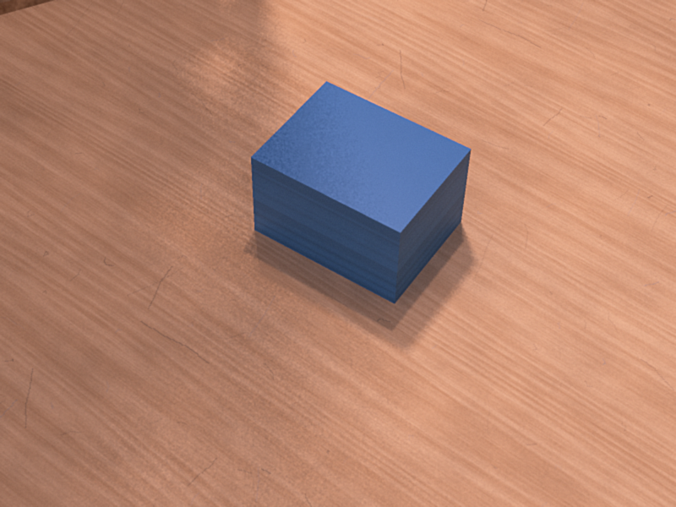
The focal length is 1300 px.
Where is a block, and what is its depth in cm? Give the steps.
Pixel: (359, 190)
Opposite edges: (268, 139), (449, 235)
Apparent size = sqrt((449 - 268)^2 + (235 - 139)^2) = 205 px
Physical size ≈ 7.0 cm
Depth = focal length * physical size / apparent size = 1300 * 7.0 / 205 = 44.4 cm
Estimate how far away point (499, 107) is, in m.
0.485
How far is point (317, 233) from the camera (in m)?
0.424
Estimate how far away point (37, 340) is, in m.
0.413
